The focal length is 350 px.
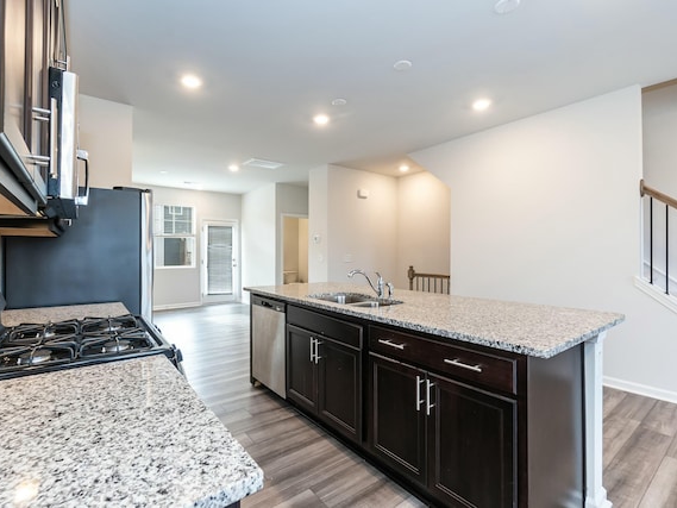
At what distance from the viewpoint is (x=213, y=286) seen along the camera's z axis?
27.0 feet

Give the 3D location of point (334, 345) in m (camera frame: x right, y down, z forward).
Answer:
(-0.03, 0.58, 2.20)

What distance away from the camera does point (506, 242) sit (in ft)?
13.1

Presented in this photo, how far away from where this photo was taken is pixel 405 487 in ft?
5.98

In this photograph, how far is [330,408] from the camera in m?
2.27

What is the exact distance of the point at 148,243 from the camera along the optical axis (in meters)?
2.40

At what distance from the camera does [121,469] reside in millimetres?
533

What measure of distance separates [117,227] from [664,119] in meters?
5.15

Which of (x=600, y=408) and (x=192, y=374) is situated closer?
(x=600, y=408)

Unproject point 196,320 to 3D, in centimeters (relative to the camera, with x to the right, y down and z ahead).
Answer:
(-254, 119, 617)

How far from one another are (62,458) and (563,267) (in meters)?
4.02

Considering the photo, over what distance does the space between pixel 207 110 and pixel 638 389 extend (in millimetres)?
4753

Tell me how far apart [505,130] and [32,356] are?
438 cm

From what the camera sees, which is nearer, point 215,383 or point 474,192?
point 215,383

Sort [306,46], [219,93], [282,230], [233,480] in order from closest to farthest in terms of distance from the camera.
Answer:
[233,480] → [306,46] → [219,93] → [282,230]

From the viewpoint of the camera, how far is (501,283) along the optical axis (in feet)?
13.2

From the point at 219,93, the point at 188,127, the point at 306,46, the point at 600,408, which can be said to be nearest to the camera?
the point at 600,408

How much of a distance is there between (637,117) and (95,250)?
14.5ft

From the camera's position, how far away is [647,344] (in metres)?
3.09

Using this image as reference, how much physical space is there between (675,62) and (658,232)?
1.71m

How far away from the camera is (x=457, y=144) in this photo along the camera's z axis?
4439 millimetres

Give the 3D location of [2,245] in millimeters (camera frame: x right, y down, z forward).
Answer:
(-1951, -49, 1964)

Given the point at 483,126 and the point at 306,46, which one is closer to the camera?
the point at 306,46
